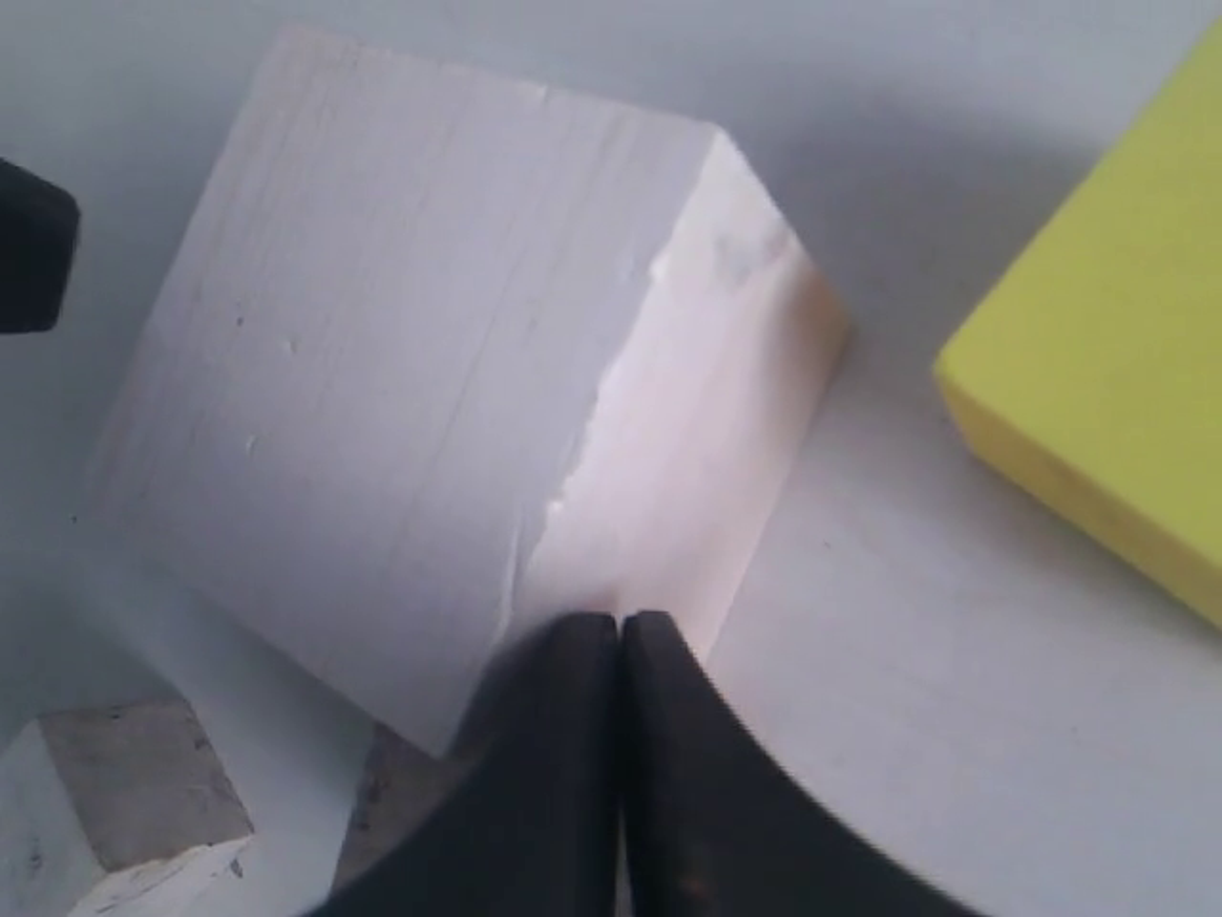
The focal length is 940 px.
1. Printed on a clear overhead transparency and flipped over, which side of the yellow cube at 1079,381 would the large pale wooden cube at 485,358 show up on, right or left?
Right.
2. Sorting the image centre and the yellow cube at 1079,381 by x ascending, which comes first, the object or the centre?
The centre.
